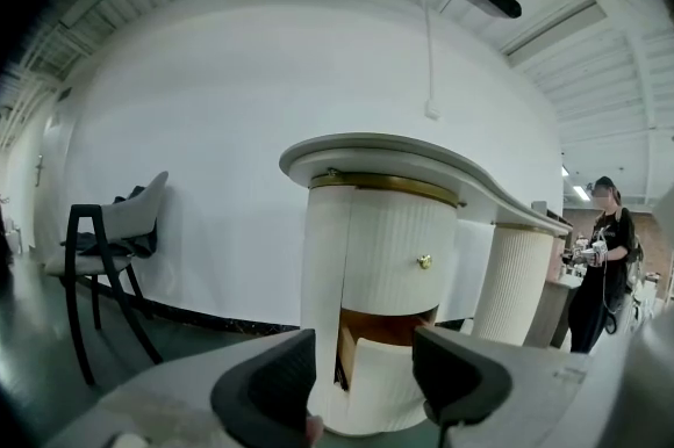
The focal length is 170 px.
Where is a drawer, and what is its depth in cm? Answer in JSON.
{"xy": [394, 228], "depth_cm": 28.6}
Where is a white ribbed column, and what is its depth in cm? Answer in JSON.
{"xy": [521, 253], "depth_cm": 55.9}
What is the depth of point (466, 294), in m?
0.996
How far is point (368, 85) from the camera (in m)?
0.716
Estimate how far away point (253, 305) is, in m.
0.749
